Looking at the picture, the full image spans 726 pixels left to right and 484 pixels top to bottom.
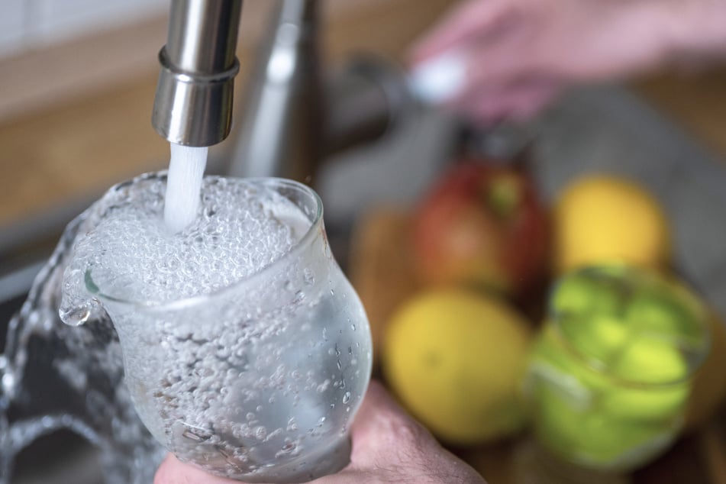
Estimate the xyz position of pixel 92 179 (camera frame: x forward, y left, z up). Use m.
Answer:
(0.58, 0.21, 0.05)

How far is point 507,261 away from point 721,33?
279 millimetres

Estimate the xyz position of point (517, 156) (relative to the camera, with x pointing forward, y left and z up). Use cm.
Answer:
(65, -13, 7)

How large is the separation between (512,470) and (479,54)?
0.32 metres

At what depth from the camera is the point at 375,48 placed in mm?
744

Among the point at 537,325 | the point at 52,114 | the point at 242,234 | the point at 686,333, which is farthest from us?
the point at 52,114

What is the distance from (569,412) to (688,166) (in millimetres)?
358

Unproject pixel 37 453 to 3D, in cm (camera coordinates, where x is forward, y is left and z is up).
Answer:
(45, 19, -12)

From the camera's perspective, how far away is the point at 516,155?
0.65m

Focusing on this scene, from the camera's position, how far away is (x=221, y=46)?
22 centimetres

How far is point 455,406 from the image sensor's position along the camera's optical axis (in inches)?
16.4

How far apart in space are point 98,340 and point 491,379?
9.0 inches

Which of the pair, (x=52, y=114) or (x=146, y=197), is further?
(x=52, y=114)

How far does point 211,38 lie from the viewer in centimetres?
21

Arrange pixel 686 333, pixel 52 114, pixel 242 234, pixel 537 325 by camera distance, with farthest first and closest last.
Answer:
pixel 52 114 > pixel 537 325 > pixel 686 333 > pixel 242 234

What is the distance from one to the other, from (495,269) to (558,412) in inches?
5.7

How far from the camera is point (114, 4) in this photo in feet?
2.33

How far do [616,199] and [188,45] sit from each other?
37cm

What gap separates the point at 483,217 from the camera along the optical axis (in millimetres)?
532

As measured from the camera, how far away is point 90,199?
562 mm

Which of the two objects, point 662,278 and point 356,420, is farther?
point 662,278

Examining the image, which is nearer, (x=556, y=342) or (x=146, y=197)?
(x=146, y=197)

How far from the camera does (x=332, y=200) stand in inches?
26.2
